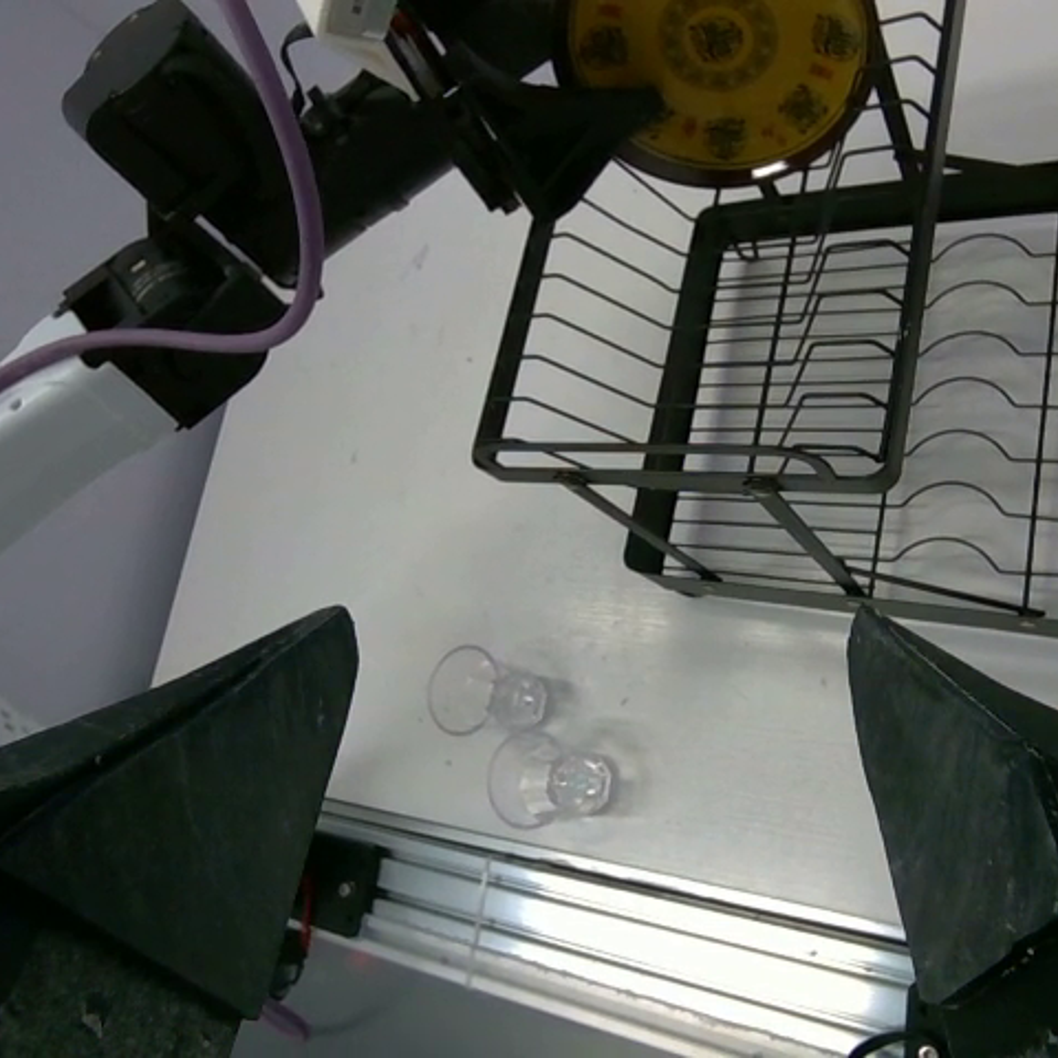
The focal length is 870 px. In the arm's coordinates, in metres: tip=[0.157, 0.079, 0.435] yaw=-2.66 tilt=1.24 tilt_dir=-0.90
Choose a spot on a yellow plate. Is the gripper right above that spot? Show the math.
Yellow plate: pixel (759, 78)
Going straight down, the gripper lands at: (967, 759)
Error right in the image ≈ -0.027 m
Error up in the image ≈ 0.306 m
Image right, in the arm's axes = (cos(yaw), sin(yaw)) = (cos(-2.66), sin(-2.66)) = (-0.886, -0.463)
Image up, in the arm's axes = (-sin(yaw), cos(yaw)) = (0.463, -0.886)
Move = error right · image right + error up · image up = -0.027 · (-0.886, -0.463) + 0.306 · (0.463, -0.886) = (0.166, -0.259) m
Goal = tip + move = (0.157, 0.079) + (0.166, -0.259) = (0.323, -0.180) m
Length of the move = √(0.166² + (-0.259)²) = 0.308 m
Lined up (within 0.02 m)? 0.308 ≥ 0.02, so no
